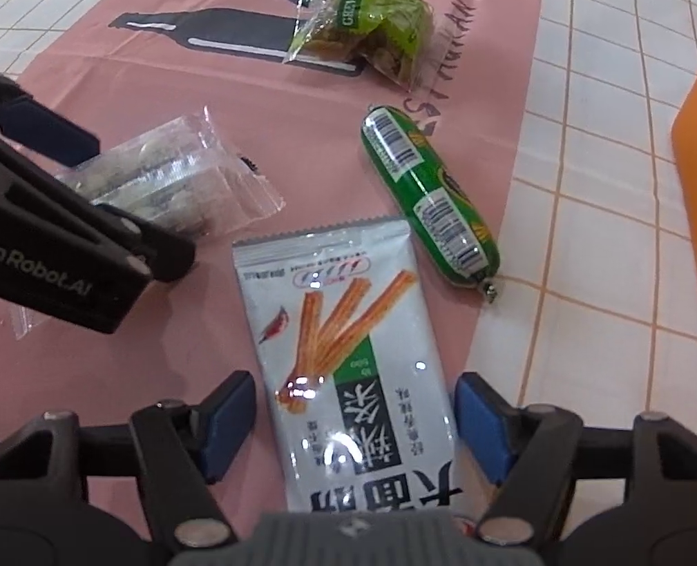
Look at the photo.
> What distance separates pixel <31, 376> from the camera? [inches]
6.4 inches
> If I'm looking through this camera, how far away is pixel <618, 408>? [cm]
15.9 centimeters
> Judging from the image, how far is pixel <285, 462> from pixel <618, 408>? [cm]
11.3 centimeters
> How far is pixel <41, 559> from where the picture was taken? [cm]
4.7 centimeters
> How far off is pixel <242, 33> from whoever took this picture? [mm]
261 millimeters
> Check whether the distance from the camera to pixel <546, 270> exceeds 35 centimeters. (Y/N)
N
